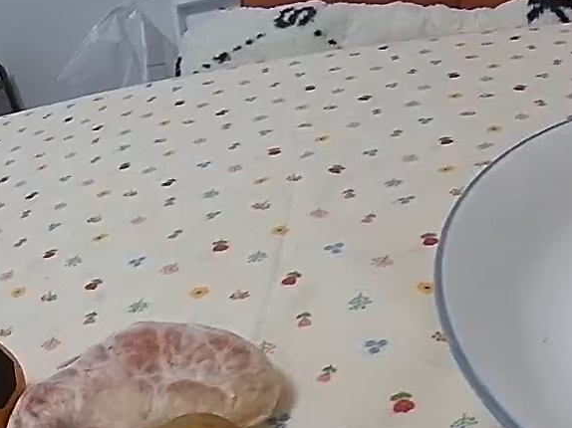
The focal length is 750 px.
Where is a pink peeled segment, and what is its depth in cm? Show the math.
Pixel: (155, 373)
Edge pixels: (10, 418), (267, 360)
Apparent size = √((267 − 10)² + (418 − 360)²) = 263 px
Physical size ≈ 8.3 cm
Distance from the camera = focal length × physical size / apparent size = 750 × 8.3 / 263 = 23.7 cm
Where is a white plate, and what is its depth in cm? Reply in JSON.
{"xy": [554, 274], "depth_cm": 22.0}
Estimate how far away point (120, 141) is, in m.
0.448
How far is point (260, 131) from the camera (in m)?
0.404
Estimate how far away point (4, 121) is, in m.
0.559
